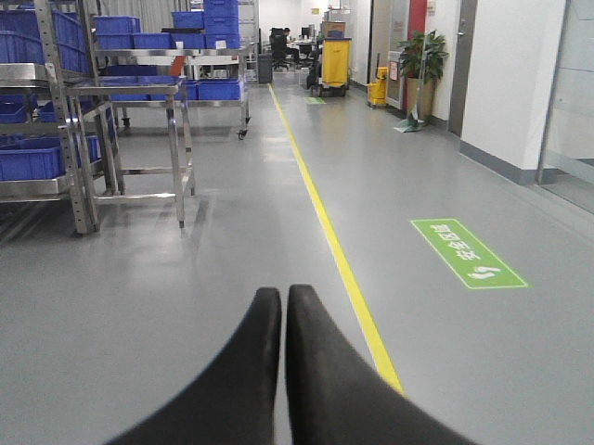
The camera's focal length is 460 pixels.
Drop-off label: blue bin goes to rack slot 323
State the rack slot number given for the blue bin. The blue bin goes to rack slot 323.
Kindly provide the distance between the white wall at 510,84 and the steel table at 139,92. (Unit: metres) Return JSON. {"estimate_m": 2.50}
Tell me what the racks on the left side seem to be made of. The racks on the left seem to be made of metal.
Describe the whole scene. This is an indoor work area with a smooth grey floor and a long yellow line running away from the camera. Metal racks and blue bins stand on the left, while white walls, a leafy plant and a green floor marking are on the right. Further back there is some yellow equipment, and the dark tips of a gripper show at the bottom.
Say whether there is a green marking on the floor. Yes, there is a green marking with white symbols on the floor at the right.
